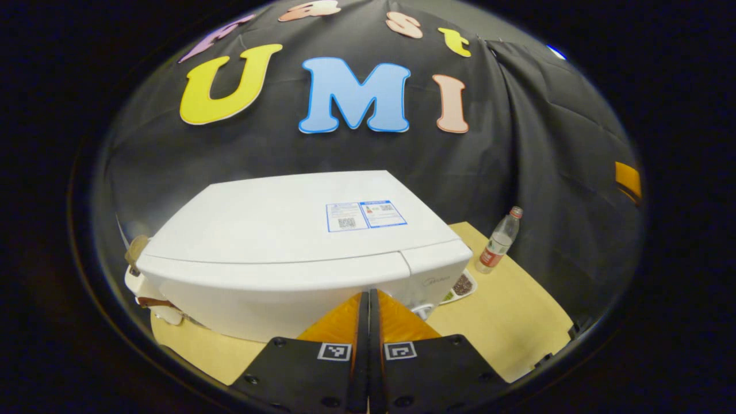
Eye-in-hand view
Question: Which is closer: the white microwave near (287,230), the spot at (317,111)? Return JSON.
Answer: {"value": "white microwave near (287,230)"}

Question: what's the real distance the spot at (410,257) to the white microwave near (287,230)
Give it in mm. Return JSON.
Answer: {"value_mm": 131}

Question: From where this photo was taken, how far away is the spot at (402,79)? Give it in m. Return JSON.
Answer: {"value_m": 0.461}

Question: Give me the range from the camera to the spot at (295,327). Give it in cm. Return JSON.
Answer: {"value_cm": 16.1}

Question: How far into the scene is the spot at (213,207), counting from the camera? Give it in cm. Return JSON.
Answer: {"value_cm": 21.7}

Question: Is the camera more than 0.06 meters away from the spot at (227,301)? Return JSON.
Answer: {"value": true}

